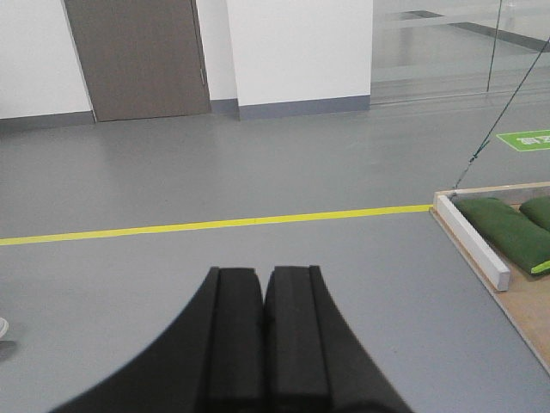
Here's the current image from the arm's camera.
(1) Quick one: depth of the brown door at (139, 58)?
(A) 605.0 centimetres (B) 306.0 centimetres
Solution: (B)
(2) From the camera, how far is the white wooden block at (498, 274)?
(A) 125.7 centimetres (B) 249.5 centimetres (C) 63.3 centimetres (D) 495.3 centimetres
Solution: (A)
